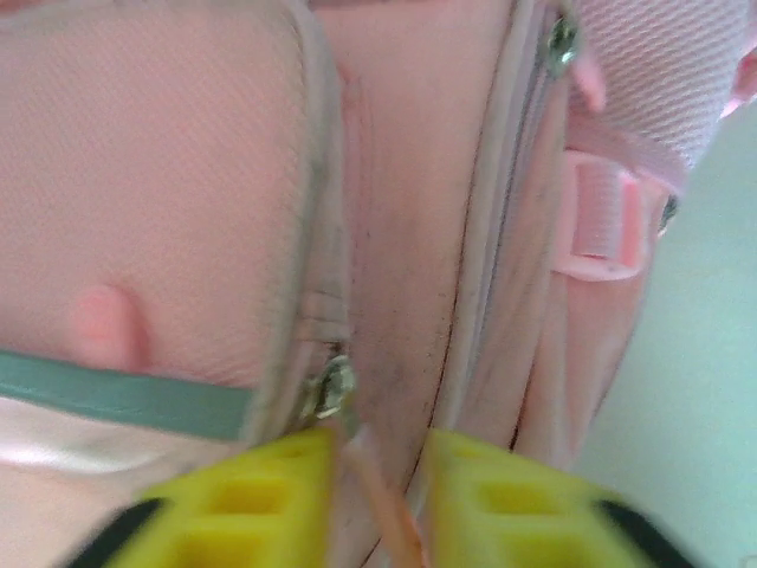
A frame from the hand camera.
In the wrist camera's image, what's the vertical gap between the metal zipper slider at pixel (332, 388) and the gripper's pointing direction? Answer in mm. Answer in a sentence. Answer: In the gripper frame, the vertical correction needed to align with the metal zipper slider at pixel (332, 388) is 13 mm up.
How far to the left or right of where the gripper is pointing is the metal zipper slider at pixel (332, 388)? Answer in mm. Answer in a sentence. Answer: The off-center distance of the metal zipper slider at pixel (332, 388) from the gripper centerline is 10 mm to the left.
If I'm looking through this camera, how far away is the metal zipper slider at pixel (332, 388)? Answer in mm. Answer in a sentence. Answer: The distance between the lens and the metal zipper slider at pixel (332, 388) is 91 mm.
